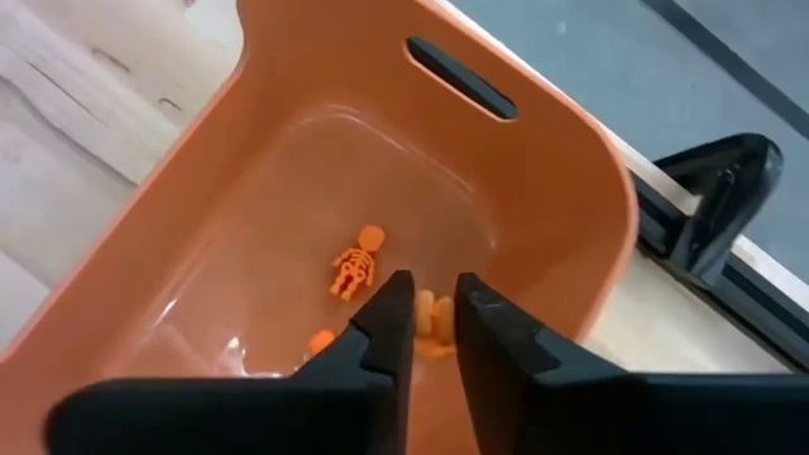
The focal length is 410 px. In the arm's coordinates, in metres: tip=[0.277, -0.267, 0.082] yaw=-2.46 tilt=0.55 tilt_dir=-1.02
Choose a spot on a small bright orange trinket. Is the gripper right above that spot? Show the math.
Small bright orange trinket: pixel (434, 320)
Where the gripper would land: (410, 297)
Gap right in the picture: about -0.001 m
Gap up in the picture: about -0.007 m
Picture right, in the arm's axes = (cos(yaw), sin(yaw)) = (cos(-2.46), sin(-2.46)) = (-0.777, -0.630)
Picture up, in the arm's axes = (-sin(yaw), cos(yaw)) = (0.630, -0.777)
Move = gap right * picture right + gap up * picture up = -0.001 * (-0.777, -0.630) + (-0.007) * (0.630, -0.777) = (-0.004, 0.006) m
Target = tip + move = (0.277, -0.267) + (-0.004, 0.006) = (0.273, -0.261) m
Length of the move = sqrt((-0.004)^2 + 0.006^2) = 0.007 m
Lined up (within 0.02 m)? 0.007 < 0.02, so yes
